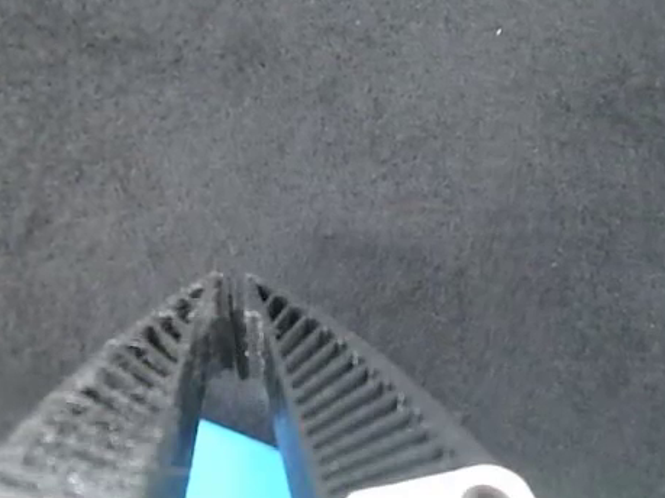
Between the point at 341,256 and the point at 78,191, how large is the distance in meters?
0.063

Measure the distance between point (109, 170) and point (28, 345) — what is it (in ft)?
0.143

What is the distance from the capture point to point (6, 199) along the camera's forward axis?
0.149 meters

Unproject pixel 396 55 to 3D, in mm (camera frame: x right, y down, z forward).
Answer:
(16, -47, 160)

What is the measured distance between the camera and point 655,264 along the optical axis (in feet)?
0.516

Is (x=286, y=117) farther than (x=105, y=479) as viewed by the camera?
Yes

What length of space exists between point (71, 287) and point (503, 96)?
4.37 inches

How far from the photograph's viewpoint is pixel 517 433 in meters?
0.150

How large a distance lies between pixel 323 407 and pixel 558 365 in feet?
0.249

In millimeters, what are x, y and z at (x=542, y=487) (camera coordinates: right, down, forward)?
(45, 51, 149)

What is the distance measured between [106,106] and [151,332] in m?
0.069

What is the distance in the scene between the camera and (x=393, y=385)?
3.90 inches

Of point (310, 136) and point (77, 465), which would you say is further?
point (310, 136)

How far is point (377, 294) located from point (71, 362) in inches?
2.76

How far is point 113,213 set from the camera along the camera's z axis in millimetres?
150

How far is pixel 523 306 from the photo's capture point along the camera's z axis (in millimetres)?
154

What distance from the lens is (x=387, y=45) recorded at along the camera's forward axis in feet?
0.525

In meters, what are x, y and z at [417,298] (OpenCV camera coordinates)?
(0.019, 0.011, 0.152)

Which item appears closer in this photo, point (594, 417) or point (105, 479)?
point (105, 479)

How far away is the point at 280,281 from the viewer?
0.151m

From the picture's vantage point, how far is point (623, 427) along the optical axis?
0.152 m
